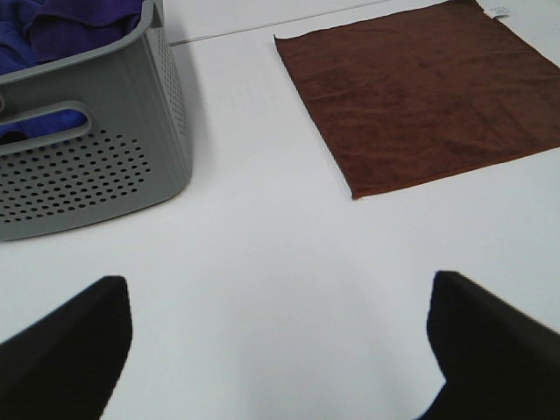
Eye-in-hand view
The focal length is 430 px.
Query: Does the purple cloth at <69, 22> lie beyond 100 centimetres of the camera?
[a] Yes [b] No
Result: [b] No
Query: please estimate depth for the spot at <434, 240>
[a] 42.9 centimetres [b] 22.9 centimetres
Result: [a] 42.9 centimetres
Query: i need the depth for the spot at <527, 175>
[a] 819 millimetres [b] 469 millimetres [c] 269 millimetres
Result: [b] 469 millimetres
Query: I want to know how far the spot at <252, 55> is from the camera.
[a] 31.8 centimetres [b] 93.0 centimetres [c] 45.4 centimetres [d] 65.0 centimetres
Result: [d] 65.0 centimetres
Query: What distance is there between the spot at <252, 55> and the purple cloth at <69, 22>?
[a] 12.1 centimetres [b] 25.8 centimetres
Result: [b] 25.8 centimetres
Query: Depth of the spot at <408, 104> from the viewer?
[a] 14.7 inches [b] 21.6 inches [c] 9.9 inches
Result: [b] 21.6 inches
